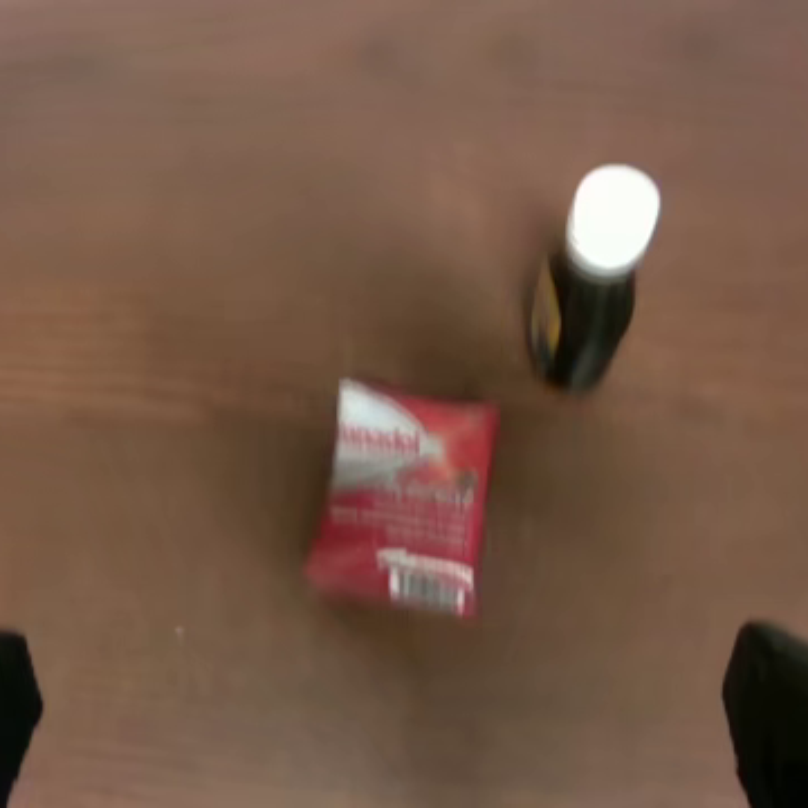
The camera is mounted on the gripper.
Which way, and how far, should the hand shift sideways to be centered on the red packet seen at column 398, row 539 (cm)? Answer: Right: 1.4 centimeters.
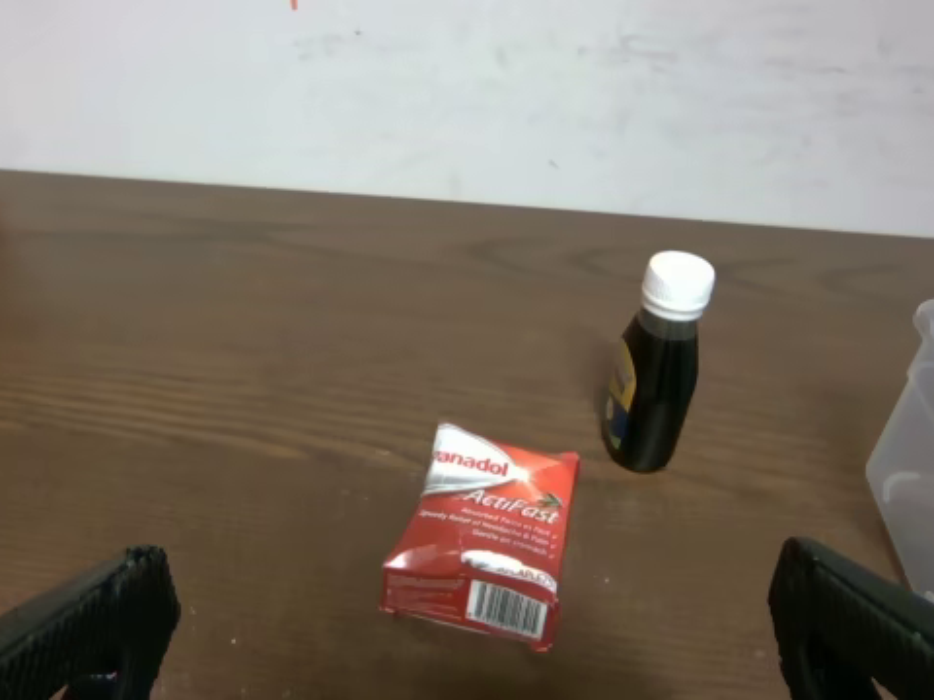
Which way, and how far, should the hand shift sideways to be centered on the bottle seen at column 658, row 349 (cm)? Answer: Right: 9.1 centimeters.
